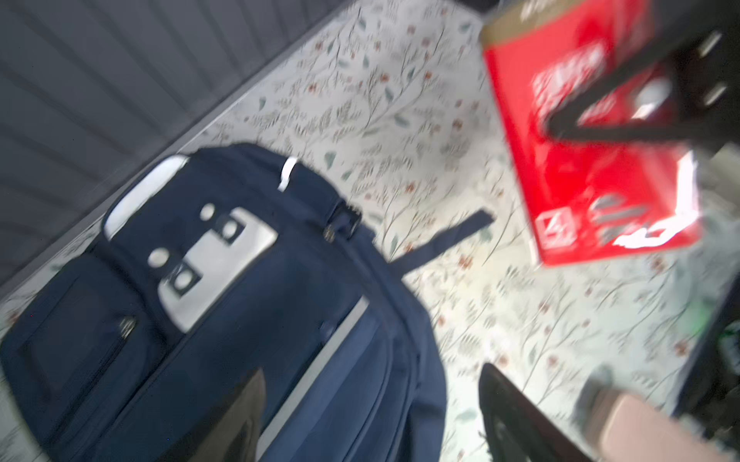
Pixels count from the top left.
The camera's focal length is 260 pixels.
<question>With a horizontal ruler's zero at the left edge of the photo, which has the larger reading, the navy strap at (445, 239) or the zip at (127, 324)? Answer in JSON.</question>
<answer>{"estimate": "the navy strap"}</answer>
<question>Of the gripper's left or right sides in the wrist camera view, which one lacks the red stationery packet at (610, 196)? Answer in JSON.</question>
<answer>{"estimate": "left"}</answer>
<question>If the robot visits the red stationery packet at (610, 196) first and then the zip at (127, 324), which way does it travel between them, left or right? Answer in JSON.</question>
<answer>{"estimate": "left"}</answer>
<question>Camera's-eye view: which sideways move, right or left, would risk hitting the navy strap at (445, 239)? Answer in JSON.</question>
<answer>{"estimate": "right"}</answer>
